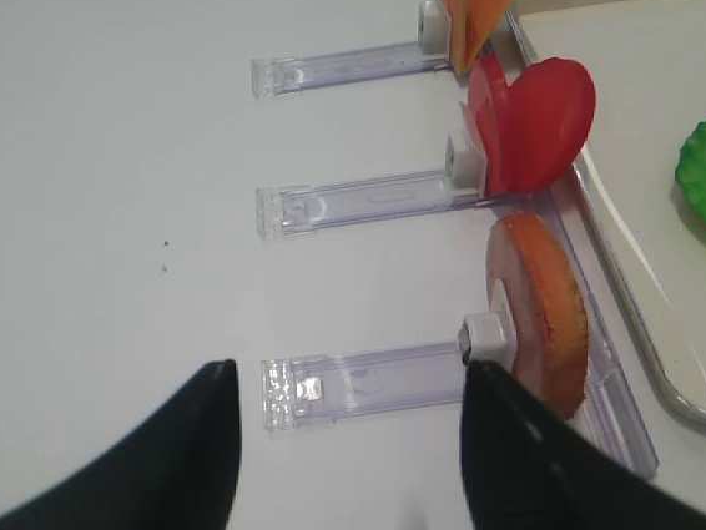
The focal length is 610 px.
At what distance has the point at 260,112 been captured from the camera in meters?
0.461

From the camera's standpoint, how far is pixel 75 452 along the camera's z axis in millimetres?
328

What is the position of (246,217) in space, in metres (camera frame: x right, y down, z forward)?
(-0.071, -0.032, 0.406)

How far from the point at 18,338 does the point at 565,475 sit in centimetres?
37.1

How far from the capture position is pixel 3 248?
1.345 feet

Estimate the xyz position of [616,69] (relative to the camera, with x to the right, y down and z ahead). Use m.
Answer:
(0.193, -0.143, 0.448)

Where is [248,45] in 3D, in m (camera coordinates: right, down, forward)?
(-0.088, -0.185, 0.509)

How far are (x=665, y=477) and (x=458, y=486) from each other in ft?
0.316

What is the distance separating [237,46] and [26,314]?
272 millimetres

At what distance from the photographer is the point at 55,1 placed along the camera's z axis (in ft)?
1.907

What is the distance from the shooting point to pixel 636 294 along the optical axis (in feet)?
1.149

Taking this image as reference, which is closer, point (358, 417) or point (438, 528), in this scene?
point (438, 528)

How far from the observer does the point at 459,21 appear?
42.2 cm

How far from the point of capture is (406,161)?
0.420 meters

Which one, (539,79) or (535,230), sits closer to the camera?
(535,230)

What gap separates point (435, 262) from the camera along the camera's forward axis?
373mm

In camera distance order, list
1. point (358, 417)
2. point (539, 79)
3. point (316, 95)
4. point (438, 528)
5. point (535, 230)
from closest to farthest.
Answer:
point (535, 230)
point (438, 528)
point (358, 417)
point (539, 79)
point (316, 95)

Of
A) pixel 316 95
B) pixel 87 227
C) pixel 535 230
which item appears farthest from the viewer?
pixel 316 95

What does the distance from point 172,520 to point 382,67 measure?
44.0 cm

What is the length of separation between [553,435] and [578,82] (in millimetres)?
298

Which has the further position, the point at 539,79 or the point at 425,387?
the point at 539,79

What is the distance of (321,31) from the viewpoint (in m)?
0.510

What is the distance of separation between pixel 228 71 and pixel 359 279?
9.11 inches
